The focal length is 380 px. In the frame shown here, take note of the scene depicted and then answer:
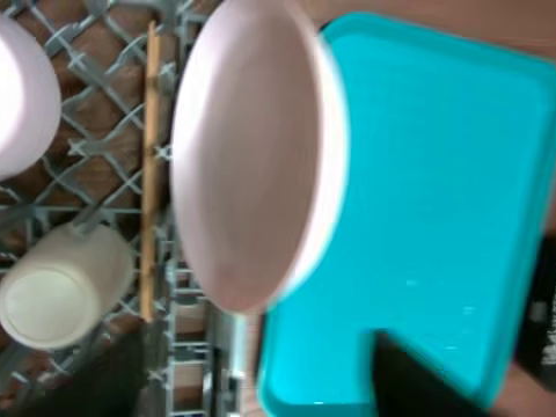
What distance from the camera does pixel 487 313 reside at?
0.454 metres

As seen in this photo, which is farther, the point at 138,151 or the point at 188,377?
the point at 188,377

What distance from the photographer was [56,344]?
0.715ft

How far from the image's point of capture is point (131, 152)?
307 mm

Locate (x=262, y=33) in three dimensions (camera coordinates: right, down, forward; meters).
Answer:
(-0.009, -0.094, 0.202)

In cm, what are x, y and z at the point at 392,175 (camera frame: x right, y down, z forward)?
(11.6, -3.4, 39.1)

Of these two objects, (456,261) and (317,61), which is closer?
(317,61)

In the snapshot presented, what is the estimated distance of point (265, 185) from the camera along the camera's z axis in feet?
0.732

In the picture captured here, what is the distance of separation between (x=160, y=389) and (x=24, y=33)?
0.313 m

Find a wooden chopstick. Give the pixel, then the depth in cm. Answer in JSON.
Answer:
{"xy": [151, 174], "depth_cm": 30.1}

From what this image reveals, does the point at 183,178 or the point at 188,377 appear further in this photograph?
the point at 188,377

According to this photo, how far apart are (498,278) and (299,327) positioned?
247 mm

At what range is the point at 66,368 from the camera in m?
0.315

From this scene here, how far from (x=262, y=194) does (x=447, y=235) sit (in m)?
0.280

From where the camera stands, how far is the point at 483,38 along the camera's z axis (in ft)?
1.292

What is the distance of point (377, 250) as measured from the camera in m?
0.399

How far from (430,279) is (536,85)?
240mm

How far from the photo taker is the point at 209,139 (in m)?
0.278
